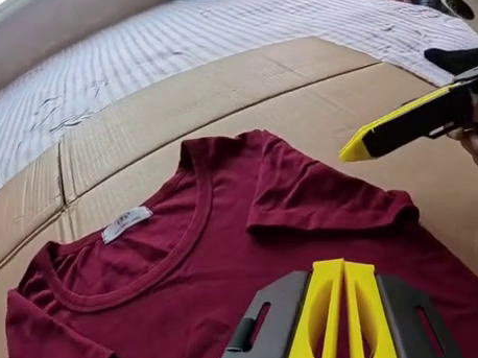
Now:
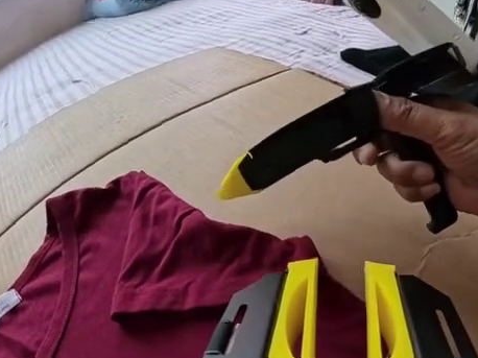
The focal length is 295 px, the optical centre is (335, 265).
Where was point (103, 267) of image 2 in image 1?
[236, 195]
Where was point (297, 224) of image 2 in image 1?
[395, 181]
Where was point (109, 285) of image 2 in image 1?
[242, 207]
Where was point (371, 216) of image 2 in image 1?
[451, 185]
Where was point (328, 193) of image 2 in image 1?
[418, 164]
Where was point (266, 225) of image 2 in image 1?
[373, 179]
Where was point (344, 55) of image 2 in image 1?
[427, 54]
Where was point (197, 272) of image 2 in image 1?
[318, 205]
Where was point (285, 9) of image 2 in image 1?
[369, 5]
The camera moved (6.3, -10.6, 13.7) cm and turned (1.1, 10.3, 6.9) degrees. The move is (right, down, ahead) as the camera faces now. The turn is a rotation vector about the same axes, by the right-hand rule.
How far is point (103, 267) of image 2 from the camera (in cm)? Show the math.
Same point in image 1: (236, 195)
Lens distortion: too large to triangulate
Estimated depth ≈ 40.5 cm
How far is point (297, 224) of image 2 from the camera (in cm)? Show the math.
Same point in image 1: (395, 181)
Lens distortion: small
With the camera's turn undone = (395, 181) rotated by (-1.1, -10.3, -6.9) degrees = (331, 185)
Shift in y = 185 - 224 = -39 px
Pixels from centre = 185 - 265 = -80 px
Depth = (focal length * move down - pixels from centre * move ahead) / shift = (295 * (-10.6) - (-80) * 13.7) / (-39) = (-3127 - (-1096)) / (-39) = -2031 / (-39) = 52.1 cm
